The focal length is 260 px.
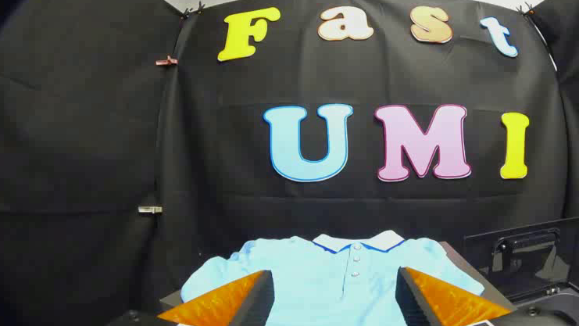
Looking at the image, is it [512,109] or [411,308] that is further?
[512,109]

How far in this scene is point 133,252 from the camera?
0.785 m

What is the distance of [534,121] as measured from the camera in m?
0.697

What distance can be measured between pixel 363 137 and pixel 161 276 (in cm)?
102.6

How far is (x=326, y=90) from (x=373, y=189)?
1.472 feet

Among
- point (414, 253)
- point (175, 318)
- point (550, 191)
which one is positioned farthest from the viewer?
point (550, 191)

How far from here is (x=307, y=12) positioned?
0.930m

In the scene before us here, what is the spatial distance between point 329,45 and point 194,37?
0.645 m

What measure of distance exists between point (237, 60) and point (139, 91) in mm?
428

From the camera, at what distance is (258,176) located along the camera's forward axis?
932 millimetres

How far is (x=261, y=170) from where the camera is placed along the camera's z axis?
931 mm

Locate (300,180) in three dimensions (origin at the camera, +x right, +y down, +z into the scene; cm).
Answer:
(3.8, 6.9, 90.3)

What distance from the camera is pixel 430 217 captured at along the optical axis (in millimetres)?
806

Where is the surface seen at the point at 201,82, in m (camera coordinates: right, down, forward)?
(-0.381, -0.385, 0.995)

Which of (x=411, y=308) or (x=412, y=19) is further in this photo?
(x=412, y=19)

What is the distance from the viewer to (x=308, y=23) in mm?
926

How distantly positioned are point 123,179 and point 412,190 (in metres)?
1.046

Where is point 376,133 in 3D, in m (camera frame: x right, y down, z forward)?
(0.304, -0.123, 0.864)

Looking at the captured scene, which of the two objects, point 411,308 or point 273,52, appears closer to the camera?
point 411,308

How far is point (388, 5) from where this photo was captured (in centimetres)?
87.1

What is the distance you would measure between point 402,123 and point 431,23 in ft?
1.871

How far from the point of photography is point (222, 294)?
10.8 cm

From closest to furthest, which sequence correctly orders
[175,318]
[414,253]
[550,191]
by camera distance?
1. [175,318]
2. [414,253]
3. [550,191]
